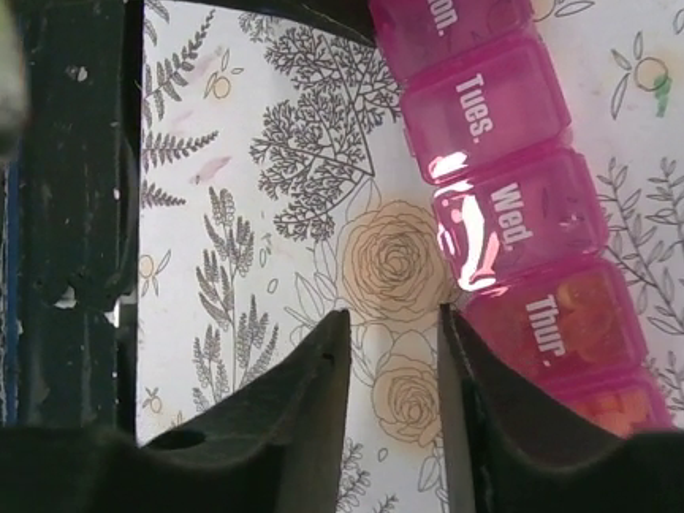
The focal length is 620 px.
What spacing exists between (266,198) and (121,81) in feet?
0.284

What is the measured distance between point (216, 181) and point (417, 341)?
0.301 feet

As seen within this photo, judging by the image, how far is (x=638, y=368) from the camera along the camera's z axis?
141 mm

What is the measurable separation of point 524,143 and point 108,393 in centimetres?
19.5

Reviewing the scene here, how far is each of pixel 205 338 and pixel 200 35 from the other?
108 mm

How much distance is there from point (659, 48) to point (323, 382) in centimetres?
12.2

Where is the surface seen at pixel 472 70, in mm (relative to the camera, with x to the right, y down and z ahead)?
(33, -47, 153)

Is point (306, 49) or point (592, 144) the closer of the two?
point (592, 144)

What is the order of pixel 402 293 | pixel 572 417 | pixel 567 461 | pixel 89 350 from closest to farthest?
pixel 567 461
pixel 572 417
pixel 402 293
pixel 89 350

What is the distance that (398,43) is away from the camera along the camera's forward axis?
16.1cm

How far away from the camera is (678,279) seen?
0.495 ft

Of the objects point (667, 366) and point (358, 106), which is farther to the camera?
point (358, 106)

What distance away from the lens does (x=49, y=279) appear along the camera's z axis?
272 mm

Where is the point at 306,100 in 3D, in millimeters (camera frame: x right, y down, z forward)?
(-11, -51, 203)

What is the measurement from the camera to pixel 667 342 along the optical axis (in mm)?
153

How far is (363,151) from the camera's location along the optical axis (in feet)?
0.636

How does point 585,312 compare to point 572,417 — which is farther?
point 585,312

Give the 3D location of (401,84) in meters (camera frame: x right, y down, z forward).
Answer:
(0.016, -0.045, 0.162)

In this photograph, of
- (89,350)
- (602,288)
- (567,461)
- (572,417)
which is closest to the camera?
(567,461)

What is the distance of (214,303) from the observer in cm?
22.6

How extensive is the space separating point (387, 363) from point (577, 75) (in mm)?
100

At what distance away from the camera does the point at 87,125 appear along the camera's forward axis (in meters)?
0.259

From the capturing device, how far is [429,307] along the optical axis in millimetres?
185
